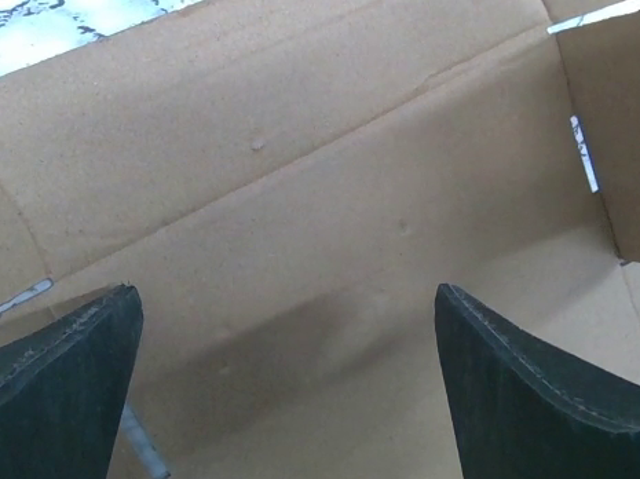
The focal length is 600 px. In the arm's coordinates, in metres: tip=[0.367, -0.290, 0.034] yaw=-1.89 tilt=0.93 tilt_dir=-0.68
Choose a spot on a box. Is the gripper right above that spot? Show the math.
Box: at (293, 156)
Going straight down, the gripper lands at: (258, 288)
Offset right in the picture: about 0.010 m
Offset up in the picture: about 0.037 m
Picture right, in the arm's axes = (cos(yaw), sin(yaw)) = (cos(-1.89), sin(-1.89)) = (-0.314, -0.949)
Picture up, in the arm's axes = (-sin(yaw), cos(yaw)) = (0.949, -0.314)
Move = offset right * picture right + offset up * picture up = 0.010 * (-0.314, -0.949) + 0.037 * (0.949, -0.314) = (0.032, -0.021) m
Target = tip + move = (0.367, -0.290) + (0.032, -0.021) = (0.399, -0.311) m
Length of the move = sqrt(0.032^2 + (-0.021)^2) = 0.038 m
Lined up (within 0.02 m)? 0.038 >= 0.02, so no
